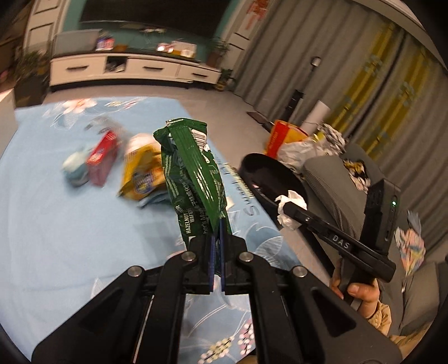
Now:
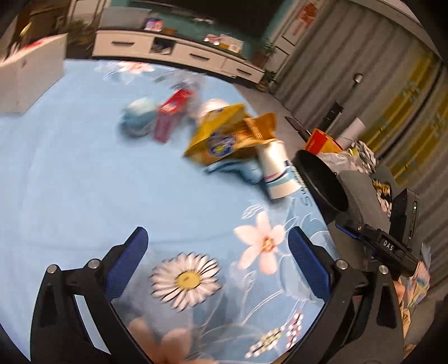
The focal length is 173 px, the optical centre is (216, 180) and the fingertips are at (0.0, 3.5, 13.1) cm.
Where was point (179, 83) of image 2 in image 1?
[105, 127]
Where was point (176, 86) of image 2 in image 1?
[103, 130]
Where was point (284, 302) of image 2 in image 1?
[231, 315]
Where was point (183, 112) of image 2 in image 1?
[115, 152]
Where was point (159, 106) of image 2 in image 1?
[87, 158]
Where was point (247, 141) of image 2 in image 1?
[163, 177]
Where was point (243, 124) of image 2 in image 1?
[156, 161]
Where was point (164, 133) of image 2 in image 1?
[98, 180]
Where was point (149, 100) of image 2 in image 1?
[81, 152]
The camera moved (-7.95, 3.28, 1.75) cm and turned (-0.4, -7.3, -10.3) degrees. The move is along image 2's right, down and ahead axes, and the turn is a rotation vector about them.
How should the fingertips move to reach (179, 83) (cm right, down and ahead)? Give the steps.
In image 1: (105, 127)
Lens distortion: too large to triangulate
Estimated depth: about 23.8 cm
Right of the camera: about -5.9 cm
Down from the camera: about -15.4 cm
Offset = (right, down, depth) - fingertips = (-5.9, -15.4, 23.8) - (0.0, 3.5, 13.1) = (-5.9, -18.9, 10.7) cm
Between the fingers? no
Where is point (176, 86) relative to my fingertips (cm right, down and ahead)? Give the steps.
In image 1: (103, 130)
Lens distortion: too large to triangulate
Estimated depth: about 24.1 cm
Right of the camera: about -6.4 cm
Down from the camera: about -15.0 cm
Offset = (right, down, depth) - fingertips = (-6.4, -15.0, 24.1) - (0.0, 3.5, 13.1) = (-6.4, -18.5, 11.0) cm
Between the fingers? no
